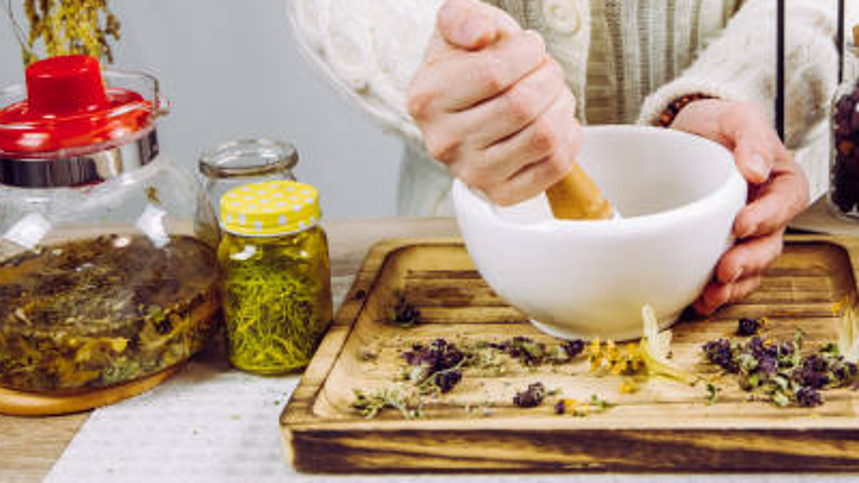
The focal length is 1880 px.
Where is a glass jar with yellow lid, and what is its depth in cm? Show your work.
Pixel: (273, 275)
Opposite edges: (271, 181), (275, 374)
Apparent span = √((275 - 271)² + (374 - 181)²) = 193 px
Actual span ≈ 10.3 cm
Distance = focal length · actual span / apparent span = 1880 · 10.3 / 193 = 100.3 cm
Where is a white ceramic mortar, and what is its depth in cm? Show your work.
Pixel: (615, 252)
Opposite edges: (488, 284), (746, 183)
Apparent span = √((746 - 488)² + (284 - 183)²) = 277 px
Actual span ≈ 14.6 cm
Distance = focal length · actual span / apparent span = 1880 · 14.6 / 277 = 99.1 cm
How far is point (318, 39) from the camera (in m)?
1.241
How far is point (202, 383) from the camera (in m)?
1.011
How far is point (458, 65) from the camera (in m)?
0.981
